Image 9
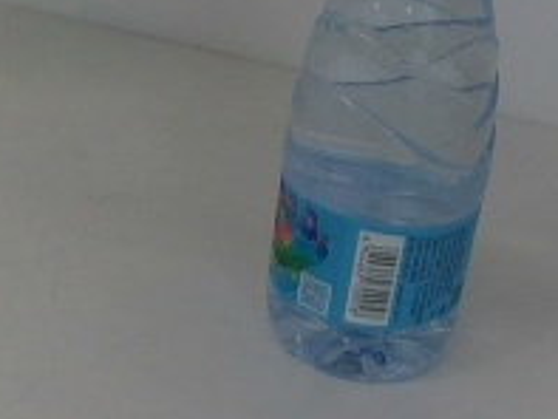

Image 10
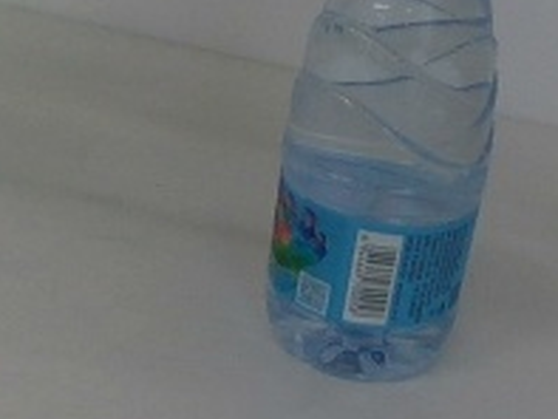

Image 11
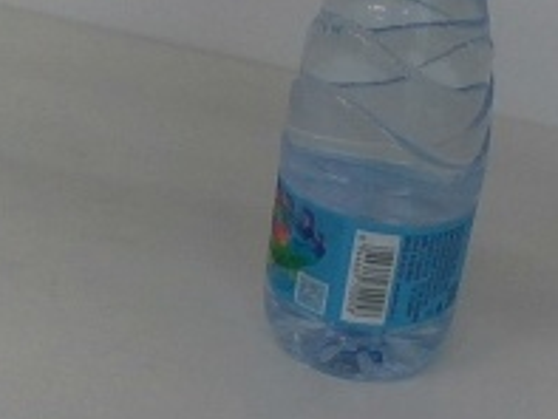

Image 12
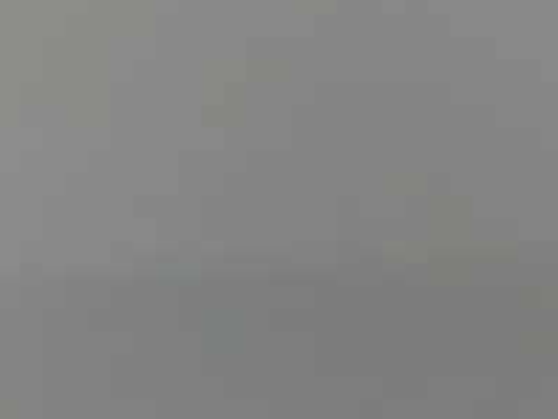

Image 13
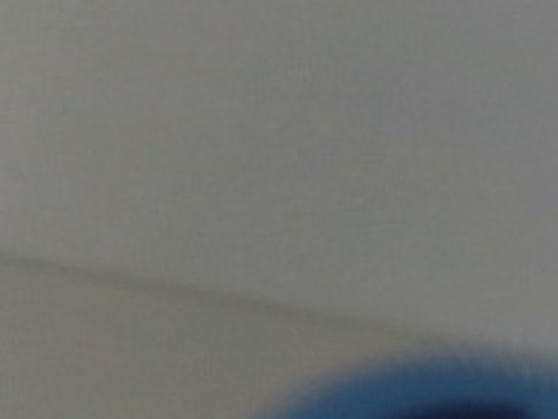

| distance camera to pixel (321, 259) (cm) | 34 |
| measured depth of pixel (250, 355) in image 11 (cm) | 42 |
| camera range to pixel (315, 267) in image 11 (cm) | 40 |
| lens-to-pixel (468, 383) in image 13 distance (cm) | 33 |
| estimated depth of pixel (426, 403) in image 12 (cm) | 53 |
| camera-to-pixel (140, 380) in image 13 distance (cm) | 33 |
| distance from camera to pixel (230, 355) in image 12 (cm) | 53 |
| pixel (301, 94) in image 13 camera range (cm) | 32 |
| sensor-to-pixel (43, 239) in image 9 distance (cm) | 47 |
